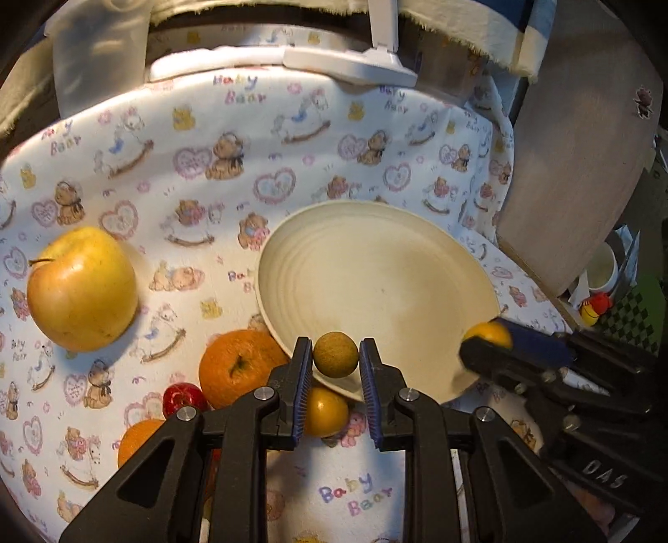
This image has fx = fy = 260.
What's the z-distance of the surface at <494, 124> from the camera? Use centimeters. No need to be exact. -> Approx. 26cm.
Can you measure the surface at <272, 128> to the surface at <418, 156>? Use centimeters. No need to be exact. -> Approx. 16cm.
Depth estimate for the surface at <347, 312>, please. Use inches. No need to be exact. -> Approx. 7in.
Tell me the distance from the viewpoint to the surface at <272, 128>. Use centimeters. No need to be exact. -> Approx. 16cm.
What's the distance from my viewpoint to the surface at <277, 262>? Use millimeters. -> Approx. 188mm.
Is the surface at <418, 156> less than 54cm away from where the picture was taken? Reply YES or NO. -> YES.
